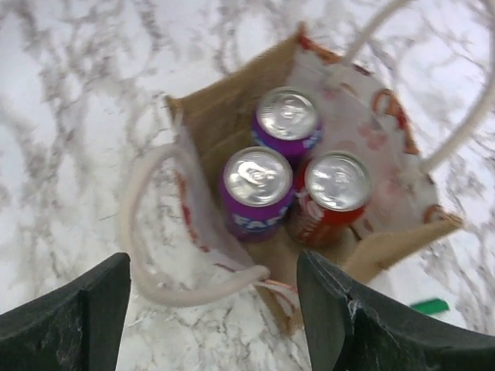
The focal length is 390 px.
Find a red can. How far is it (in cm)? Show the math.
Position in the image: (333, 184)
Edges: (297, 193), (364, 206)
Size in pixels = √((364 − 297)² + (206 − 193)²) = 68 px
Physical size ≈ 5.6 cm
Depth = focal length × physical size ÷ size in pixels = 390 × 5.6 ÷ 68 = 32.1 cm
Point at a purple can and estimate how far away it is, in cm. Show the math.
Position in the image: (256, 180)
Edges: (222, 194), (293, 194)
Size in pixels = 293 − 222 = 71 px
Physical size ≈ 5.9 cm
Depth = focal length × physical size ÷ size in pixels = 390 × 5.9 ÷ 71 = 32.4 cm
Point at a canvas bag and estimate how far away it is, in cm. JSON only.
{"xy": [365, 121], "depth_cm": 34.3}
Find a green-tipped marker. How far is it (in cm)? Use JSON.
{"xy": [436, 306], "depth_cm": 38.9}
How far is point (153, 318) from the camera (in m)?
0.400
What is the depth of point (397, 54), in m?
0.492
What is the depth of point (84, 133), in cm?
46.7
